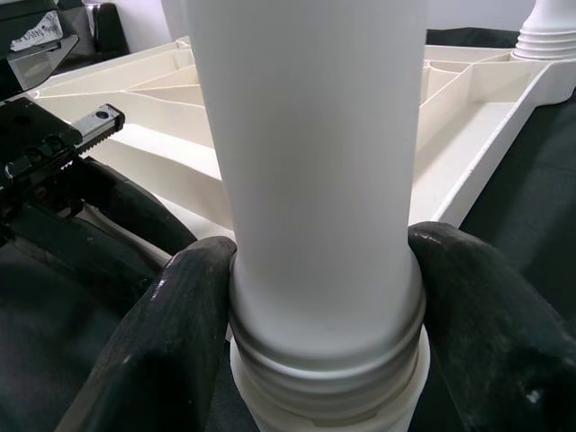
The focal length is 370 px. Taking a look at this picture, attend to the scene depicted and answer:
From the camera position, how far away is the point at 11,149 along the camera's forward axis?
5.24 inches

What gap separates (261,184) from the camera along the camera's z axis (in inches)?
2.44

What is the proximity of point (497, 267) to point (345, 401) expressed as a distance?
39 mm

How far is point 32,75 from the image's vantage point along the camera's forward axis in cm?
12.8

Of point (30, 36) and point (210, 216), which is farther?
point (210, 216)

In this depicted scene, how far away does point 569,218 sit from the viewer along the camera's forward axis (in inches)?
7.52

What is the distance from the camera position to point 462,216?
0.619ft

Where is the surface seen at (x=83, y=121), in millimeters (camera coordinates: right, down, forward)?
(-94, -41, 165)

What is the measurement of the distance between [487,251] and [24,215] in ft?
0.495

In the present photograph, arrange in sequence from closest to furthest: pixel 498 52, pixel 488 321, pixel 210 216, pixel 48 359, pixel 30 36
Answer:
pixel 488 321
pixel 30 36
pixel 48 359
pixel 210 216
pixel 498 52

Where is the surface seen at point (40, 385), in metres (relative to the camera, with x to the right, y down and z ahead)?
(-0.105, 0.074, 0.153)

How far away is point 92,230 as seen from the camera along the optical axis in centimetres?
14.2

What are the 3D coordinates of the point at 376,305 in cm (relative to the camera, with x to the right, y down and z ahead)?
(1.7, 1.8, 7.0)

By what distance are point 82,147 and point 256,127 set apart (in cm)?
13.8

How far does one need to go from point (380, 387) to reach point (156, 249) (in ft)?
0.387

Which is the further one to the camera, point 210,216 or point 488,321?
point 210,216

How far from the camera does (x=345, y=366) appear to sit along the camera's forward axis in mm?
70

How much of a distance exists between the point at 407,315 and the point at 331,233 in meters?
0.026

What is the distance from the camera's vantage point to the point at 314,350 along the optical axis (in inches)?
2.75

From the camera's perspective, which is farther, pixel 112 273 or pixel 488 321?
pixel 112 273

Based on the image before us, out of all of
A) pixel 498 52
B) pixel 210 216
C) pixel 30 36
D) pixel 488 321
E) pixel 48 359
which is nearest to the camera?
pixel 488 321

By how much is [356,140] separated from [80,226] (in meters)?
0.124

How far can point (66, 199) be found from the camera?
16.5 centimetres
